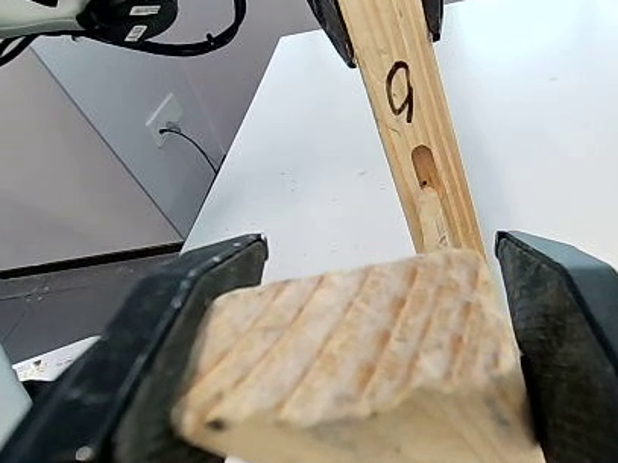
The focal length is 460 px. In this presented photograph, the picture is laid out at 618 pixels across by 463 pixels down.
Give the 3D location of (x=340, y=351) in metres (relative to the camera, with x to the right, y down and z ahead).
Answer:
(0.005, 0.017, 0.066)

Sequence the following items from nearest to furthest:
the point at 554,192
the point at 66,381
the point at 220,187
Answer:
the point at 66,381
the point at 554,192
the point at 220,187

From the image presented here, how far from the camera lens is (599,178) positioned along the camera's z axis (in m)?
0.379

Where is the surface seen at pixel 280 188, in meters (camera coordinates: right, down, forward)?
(-0.031, -0.048, 0.528)

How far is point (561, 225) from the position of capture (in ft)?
1.153

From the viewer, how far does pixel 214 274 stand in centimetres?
8.0

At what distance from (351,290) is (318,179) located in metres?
0.453

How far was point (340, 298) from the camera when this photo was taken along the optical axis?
7.3 cm

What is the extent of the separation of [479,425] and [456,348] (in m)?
0.014

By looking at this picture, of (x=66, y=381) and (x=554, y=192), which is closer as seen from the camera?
(x=66, y=381)

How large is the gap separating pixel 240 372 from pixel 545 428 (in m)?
0.049

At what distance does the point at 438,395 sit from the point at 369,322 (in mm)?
15

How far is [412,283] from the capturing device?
72 millimetres

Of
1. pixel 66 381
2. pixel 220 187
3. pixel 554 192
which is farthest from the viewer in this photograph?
pixel 220 187

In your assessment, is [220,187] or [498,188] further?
[220,187]

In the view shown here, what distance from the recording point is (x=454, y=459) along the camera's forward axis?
0.242 feet

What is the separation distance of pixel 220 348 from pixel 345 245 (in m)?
0.352

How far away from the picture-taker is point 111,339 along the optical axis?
6.6 cm

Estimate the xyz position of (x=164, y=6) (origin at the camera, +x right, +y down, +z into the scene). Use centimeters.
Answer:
(-10.6, -16.8, 36.4)

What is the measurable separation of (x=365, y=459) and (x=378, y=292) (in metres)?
0.025

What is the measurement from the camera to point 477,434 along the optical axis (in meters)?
0.069

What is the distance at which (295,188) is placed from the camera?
20.39 inches

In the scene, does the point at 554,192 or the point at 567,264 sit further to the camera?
the point at 554,192
